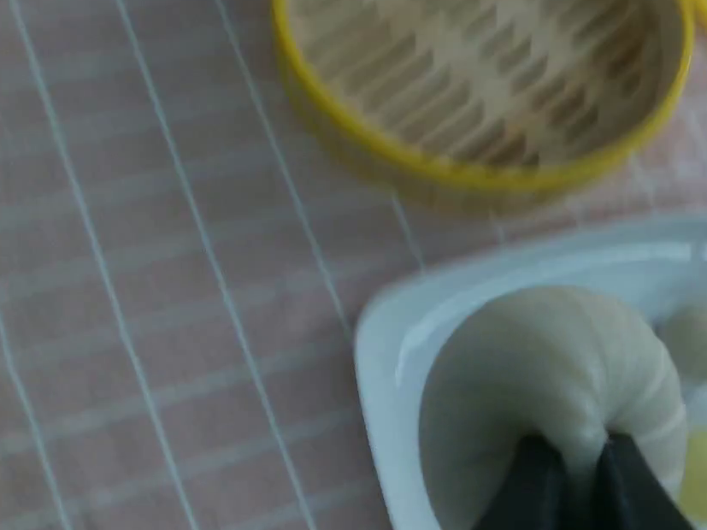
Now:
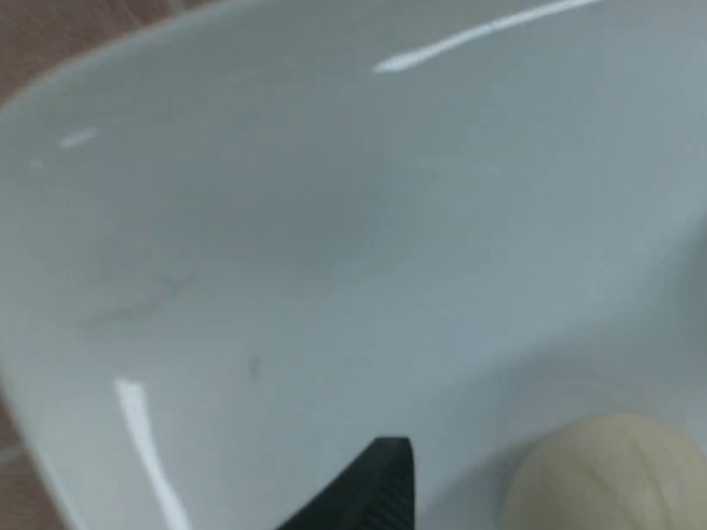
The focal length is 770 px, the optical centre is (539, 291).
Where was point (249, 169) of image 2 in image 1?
[435, 284]
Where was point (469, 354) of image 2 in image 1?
hidden
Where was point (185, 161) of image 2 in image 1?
[413, 280]
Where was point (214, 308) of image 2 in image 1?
[417, 340]
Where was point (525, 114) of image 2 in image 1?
[544, 264]
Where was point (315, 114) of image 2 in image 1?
[462, 263]
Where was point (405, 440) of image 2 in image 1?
on the gripper
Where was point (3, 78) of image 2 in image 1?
[344, 248]
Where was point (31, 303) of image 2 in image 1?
[357, 331]
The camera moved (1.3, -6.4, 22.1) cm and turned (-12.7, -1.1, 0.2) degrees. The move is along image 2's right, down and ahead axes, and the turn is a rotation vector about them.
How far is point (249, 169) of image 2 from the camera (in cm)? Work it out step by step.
Match in image 1: (435, 284)
Lens distortion: small
Corrected for the turn = (435, 284) rotated by (12.7, 1.1, -0.2) degrees = (447, 111)
Shift in x = 447 - 249 = 198 px
Pixels from centre = 447 - 539 = -92 px
Depth = (focal length * move right - pixels from centre * move ahead) / shift = (770 * 1.3 - (-92) * 22.1) / 198 = (1001 - (-2033.2)) / 198 = 3034.2 / 198 = 15.3 cm
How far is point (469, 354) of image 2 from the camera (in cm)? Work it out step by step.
Match in image 1: hidden, so can't triangulate
Depth by eye ≈ 17.6 cm
